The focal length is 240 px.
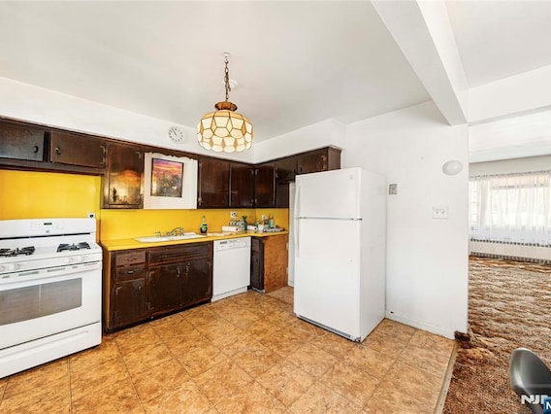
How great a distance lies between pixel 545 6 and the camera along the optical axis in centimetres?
148

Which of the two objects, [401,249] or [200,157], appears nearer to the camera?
[401,249]

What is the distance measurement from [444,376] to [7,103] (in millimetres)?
4708

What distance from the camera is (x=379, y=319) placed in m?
2.94

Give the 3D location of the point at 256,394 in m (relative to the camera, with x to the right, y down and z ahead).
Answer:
(-0.15, 1.42, 1.79)

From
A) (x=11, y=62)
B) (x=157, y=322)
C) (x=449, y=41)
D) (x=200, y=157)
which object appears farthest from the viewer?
(x=200, y=157)

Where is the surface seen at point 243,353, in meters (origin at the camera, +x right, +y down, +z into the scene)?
(-0.31, 1.42, 2.28)

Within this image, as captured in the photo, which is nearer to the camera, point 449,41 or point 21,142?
point 449,41

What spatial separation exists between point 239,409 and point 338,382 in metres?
0.82

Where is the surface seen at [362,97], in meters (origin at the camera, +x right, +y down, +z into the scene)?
(0.97, -1.23, 2.67)

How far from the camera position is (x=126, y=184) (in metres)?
2.98

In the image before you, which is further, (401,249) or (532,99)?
(401,249)

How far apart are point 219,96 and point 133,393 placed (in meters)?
2.80

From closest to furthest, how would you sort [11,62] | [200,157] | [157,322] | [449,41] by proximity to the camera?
[449,41] < [11,62] < [157,322] < [200,157]

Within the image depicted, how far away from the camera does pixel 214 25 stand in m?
1.58

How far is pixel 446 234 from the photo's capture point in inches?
105

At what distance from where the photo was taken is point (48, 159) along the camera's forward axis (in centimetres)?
243

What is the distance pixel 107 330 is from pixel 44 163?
192cm

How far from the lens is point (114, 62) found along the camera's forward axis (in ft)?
6.51

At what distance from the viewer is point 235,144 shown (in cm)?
218

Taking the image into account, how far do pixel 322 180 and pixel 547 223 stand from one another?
708 centimetres

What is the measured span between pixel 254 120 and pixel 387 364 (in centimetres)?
316

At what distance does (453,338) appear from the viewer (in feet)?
8.53
